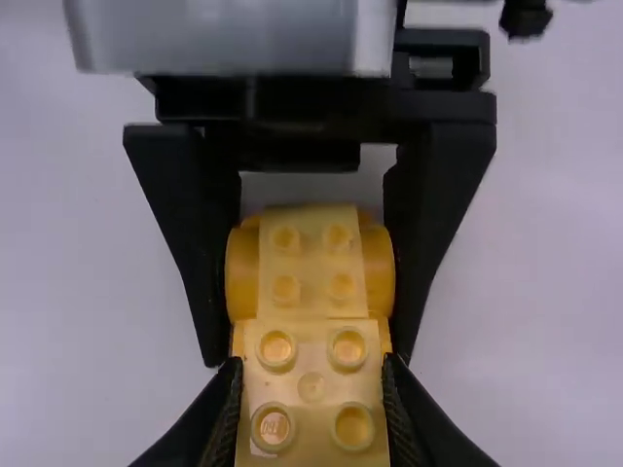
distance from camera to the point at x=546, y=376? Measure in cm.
Approximately 14.1cm
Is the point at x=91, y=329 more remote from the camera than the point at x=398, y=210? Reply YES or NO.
YES
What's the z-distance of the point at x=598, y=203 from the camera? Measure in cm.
Approximately 18.2cm
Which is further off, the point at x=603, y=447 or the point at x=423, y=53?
The point at x=603, y=447
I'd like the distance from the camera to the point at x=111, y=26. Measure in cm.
Approximately 6.2cm
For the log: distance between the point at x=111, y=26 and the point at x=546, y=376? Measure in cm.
Approximately 16.8cm
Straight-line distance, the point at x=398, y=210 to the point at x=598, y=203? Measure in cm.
Approximately 12.6cm
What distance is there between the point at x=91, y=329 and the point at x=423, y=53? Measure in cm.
Approximately 15.2cm
